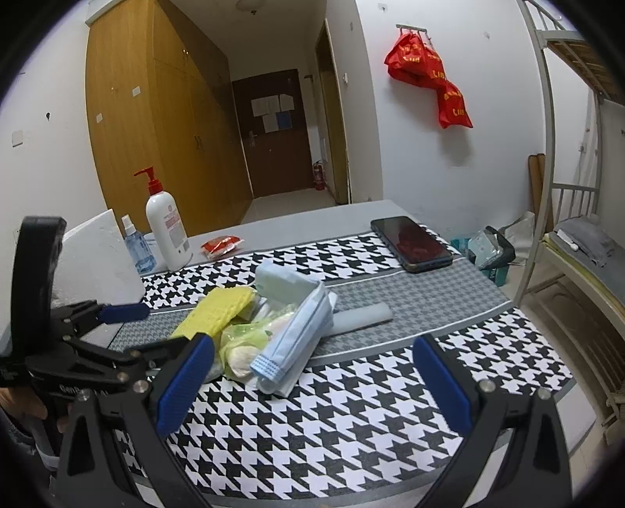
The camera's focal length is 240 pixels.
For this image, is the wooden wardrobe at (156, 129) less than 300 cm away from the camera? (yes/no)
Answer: yes
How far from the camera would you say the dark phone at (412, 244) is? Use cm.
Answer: 33.1 cm
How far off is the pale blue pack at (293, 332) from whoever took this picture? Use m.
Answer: 0.177 m
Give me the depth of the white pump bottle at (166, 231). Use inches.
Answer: 14.3 in
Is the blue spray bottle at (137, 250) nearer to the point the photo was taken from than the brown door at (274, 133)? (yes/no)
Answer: yes
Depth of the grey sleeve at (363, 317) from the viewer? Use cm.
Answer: 23.2 cm
